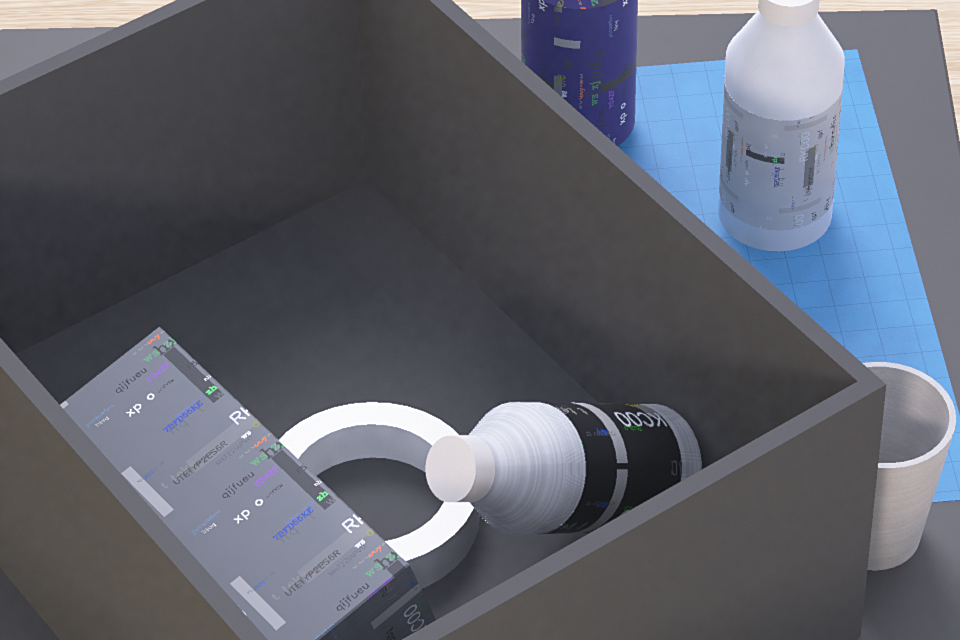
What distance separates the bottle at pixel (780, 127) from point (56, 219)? About 1.2 feet
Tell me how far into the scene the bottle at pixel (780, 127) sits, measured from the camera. About 5.6 feet
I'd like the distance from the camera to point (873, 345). About 5.7 feet
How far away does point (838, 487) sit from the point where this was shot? About 4.9 feet
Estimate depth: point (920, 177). About 5.9 feet
